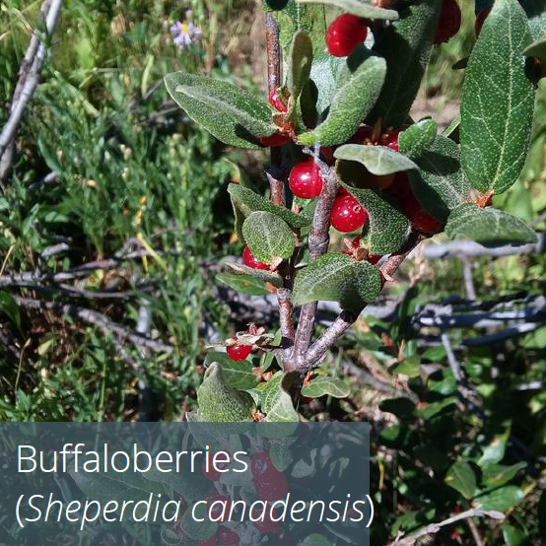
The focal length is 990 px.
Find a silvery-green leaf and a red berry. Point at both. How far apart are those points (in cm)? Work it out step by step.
Silvery-green leaf: at (222, 108), depth: about 20.1 cm
Red berry: at (345, 34), depth: about 19.5 cm
Gap in the image plane: about 2.8 cm
Depth gap = 20.1 - 19.5 = 0.6 cm
Distance = sqrt(gap in the image plane^2 + depth gap^2) = sqrt(2.8^2 + 0.6^2) = 2.9 cm
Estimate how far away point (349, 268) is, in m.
0.211
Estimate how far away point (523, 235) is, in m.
0.181
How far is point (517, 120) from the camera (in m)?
0.203
